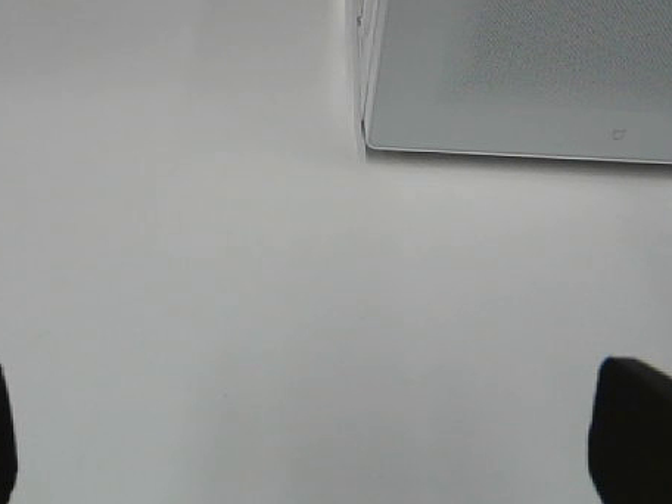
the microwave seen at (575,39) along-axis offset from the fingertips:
34.9 cm
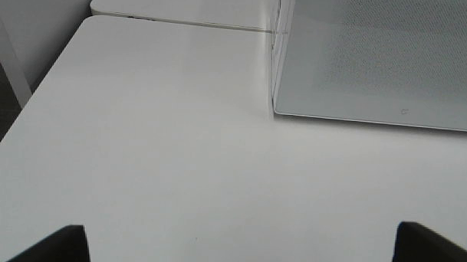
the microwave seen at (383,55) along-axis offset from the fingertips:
33.2 cm
